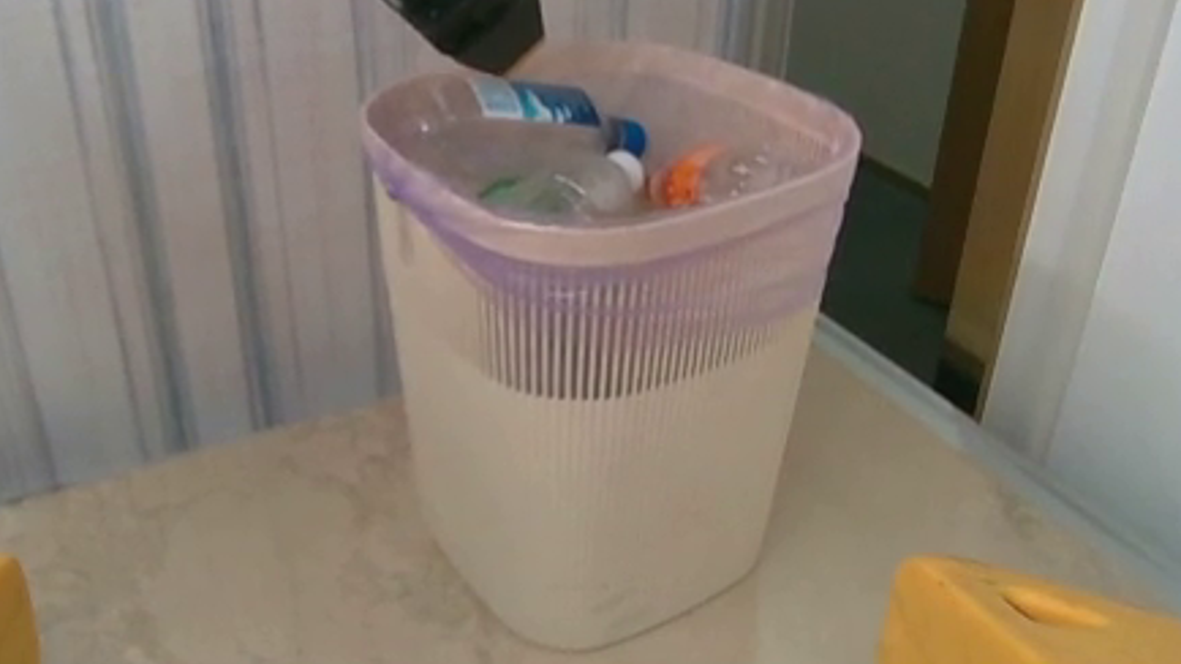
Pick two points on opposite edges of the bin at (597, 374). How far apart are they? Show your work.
Real size ≈ 24.9 cm
Edge pixels: (401, 373), (815, 309)
Size in the image = sqrt((815 - 401)^2 + (373 - 309)^2) = 419 px
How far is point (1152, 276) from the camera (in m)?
0.74
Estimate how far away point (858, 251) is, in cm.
264.7
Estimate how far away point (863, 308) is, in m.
2.42
